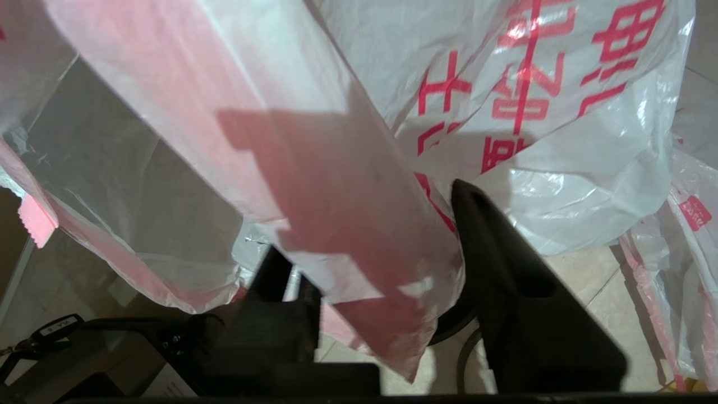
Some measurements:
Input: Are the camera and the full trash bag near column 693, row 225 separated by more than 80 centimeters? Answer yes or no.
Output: No.
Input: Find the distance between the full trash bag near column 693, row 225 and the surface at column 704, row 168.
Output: 6.7 centimeters.
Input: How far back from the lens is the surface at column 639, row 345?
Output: 57.9 centimeters.
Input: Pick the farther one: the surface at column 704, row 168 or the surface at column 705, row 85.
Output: The surface at column 705, row 85.
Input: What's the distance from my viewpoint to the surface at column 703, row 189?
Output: 40.5 centimeters.
